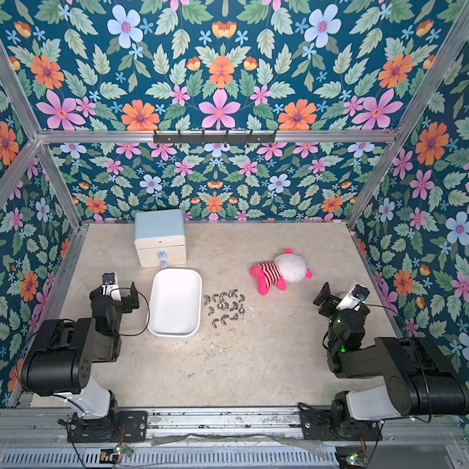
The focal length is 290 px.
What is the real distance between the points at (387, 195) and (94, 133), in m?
1.05
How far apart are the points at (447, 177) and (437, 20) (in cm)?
39.4
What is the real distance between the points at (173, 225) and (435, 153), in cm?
81.7
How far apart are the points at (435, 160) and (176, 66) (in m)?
0.79
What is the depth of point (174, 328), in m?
0.91
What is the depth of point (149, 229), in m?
0.99
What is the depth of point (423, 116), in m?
0.87
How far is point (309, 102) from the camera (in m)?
0.88
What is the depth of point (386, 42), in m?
0.76
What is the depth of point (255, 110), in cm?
89.8
